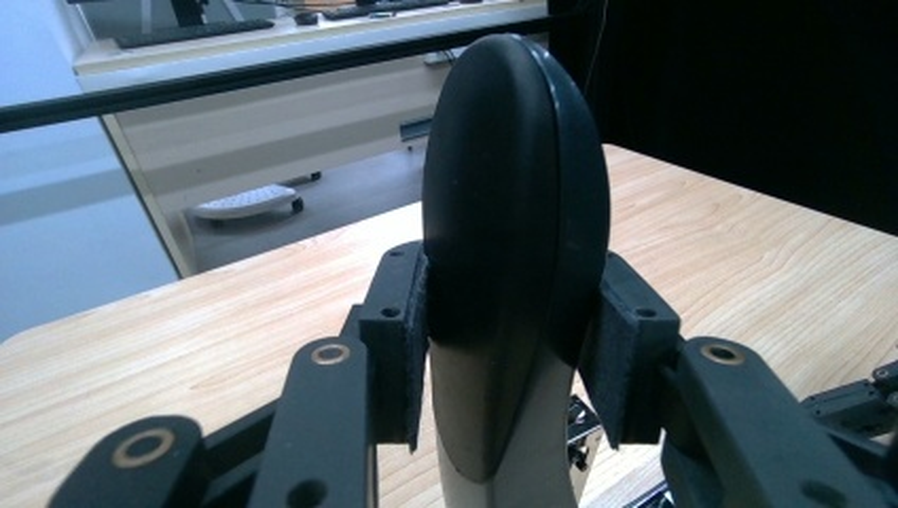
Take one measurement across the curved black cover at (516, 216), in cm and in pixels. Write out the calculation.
Actual span ≈ 7.1 cm
Edge pixels: (516, 39), (516, 428)
Span in the image = 428 − 39 = 389 px
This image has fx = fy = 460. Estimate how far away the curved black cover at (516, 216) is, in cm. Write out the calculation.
Depth = focal length × actual span ÷ span in the image = 460 × 7.1 ÷ 389 = 8.4 cm
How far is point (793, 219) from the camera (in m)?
0.500
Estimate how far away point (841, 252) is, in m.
0.442
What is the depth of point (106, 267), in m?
1.258
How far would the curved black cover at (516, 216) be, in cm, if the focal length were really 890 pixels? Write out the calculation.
Depth = focal length × actual span ÷ span in the image = 890 × 7.1 ÷ 389 = 16.2 cm
